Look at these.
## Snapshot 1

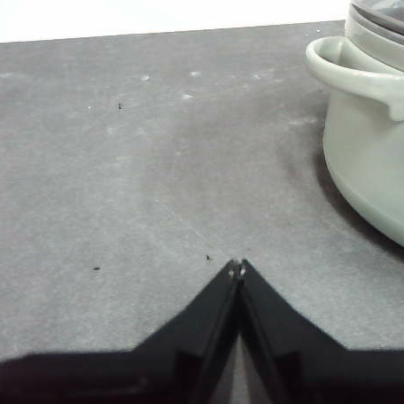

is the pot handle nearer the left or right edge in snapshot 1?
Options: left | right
right

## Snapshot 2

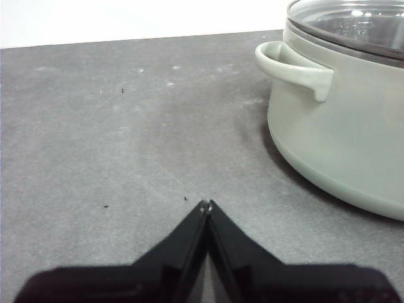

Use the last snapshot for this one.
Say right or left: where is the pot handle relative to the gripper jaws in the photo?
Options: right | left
right

